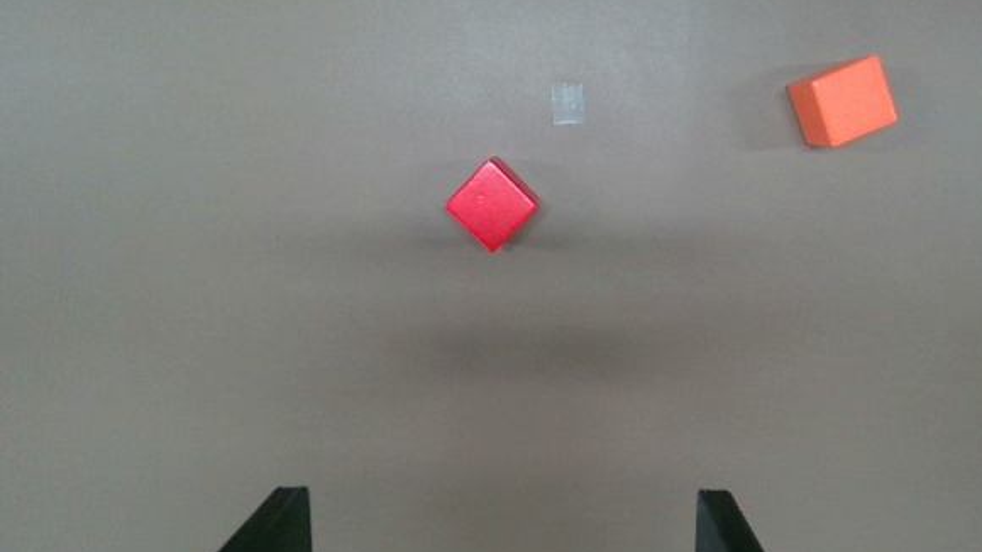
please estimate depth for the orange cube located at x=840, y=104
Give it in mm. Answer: 455 millimetres
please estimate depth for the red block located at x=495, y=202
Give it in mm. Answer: 467 millimetres
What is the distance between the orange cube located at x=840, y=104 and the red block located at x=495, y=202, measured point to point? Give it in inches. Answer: 9.9 inches
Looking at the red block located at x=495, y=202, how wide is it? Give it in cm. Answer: 5.2 centimetres
